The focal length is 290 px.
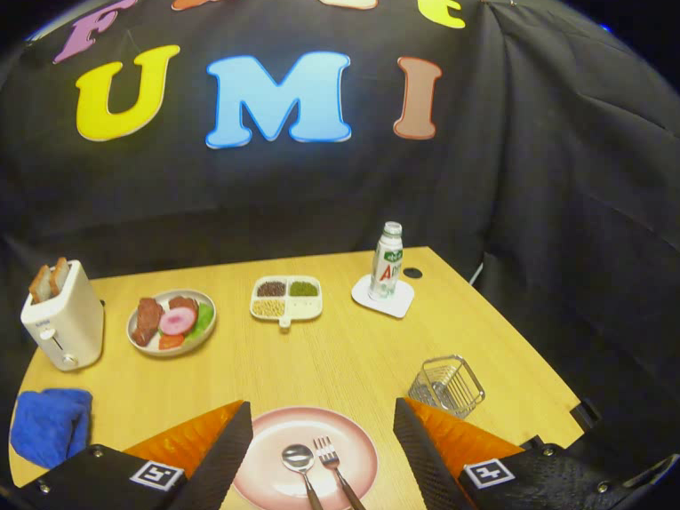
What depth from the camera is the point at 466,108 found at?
0.74 meters

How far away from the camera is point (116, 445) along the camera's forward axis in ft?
0.80

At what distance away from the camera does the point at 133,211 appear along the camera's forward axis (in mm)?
613

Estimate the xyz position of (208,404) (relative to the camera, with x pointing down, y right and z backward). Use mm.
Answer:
(266, -209, -369)

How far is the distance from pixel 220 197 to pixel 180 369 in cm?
47.5

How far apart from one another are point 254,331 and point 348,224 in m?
0.44

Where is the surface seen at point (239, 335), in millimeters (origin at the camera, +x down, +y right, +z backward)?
(184, -205, -546)

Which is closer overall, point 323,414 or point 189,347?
point 323,414

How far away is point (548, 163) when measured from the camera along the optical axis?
696mm

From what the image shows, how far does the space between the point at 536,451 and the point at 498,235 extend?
3.306 feet

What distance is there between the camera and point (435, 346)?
1.809 ft

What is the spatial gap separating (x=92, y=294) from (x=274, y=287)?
0.45m

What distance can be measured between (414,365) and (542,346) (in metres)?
0.64

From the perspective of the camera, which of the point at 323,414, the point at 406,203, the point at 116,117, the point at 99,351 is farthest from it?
the point at 406,203

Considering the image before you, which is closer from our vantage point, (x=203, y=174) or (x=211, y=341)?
(x=211, y=341)

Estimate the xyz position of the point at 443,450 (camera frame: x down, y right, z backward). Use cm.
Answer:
(8.1, 4.0, -8.0)

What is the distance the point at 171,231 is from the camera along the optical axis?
0.68 m

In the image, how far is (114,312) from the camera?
1.834 feet

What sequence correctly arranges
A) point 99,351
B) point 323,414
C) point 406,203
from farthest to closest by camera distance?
point 406,203 > point 99,351 > point 323,414

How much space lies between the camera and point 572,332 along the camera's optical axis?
68.1 cm

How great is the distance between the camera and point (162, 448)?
0.224 feet

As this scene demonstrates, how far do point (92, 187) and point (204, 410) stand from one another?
678mm

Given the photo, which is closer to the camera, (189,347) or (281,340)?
(189,347)
